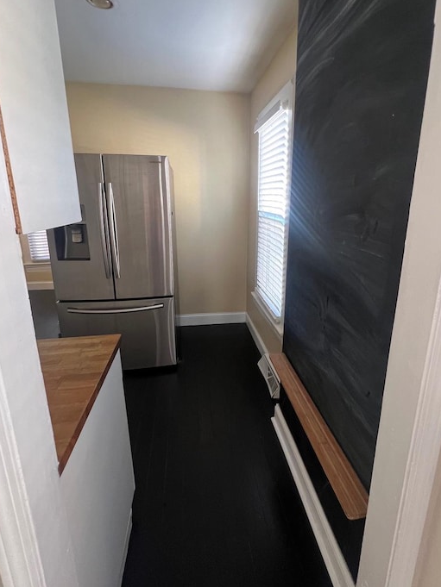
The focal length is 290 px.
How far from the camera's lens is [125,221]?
7.74 feet

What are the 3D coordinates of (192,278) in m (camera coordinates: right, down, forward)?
(-0.31, -0.19, 3.42)

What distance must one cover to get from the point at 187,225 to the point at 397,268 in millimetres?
2679

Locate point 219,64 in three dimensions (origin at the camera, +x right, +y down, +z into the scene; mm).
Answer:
(-3, -1894, 2205)

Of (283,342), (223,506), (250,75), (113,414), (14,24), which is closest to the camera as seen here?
(14,24)

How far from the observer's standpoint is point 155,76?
248cm

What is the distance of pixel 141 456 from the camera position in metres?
1.91

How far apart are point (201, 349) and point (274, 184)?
180 cm

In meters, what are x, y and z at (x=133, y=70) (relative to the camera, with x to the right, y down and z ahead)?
(-0.75, -1.95, 2.38)

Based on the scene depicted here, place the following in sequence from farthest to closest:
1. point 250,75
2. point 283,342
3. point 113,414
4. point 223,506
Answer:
1. point 250,75
2. point 283,342
3. point 223,506
4. point 113,414

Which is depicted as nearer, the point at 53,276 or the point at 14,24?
the point at 14,24

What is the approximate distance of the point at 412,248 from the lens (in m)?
0.63

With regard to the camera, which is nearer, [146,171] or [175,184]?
[146,171]

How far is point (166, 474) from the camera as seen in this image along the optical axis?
1.79 meters

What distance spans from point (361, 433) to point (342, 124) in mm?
1148

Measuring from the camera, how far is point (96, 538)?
1014 mm

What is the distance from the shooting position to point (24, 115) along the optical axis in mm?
628

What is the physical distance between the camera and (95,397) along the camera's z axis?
101 centimetres

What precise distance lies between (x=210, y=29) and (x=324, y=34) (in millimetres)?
1000

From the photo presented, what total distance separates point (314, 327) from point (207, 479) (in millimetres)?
1085

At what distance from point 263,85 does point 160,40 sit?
3.02 ft

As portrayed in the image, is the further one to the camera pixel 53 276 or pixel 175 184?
pixel 175 184

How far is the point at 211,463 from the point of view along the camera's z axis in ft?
6.06
